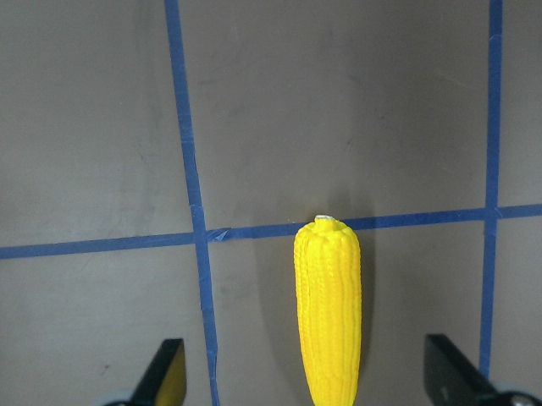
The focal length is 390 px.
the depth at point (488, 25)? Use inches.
11.4

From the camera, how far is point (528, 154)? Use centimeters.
30.9

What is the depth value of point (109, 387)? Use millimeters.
344

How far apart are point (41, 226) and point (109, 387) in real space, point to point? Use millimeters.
154

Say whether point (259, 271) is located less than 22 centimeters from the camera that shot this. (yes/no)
No.

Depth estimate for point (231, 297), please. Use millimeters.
329

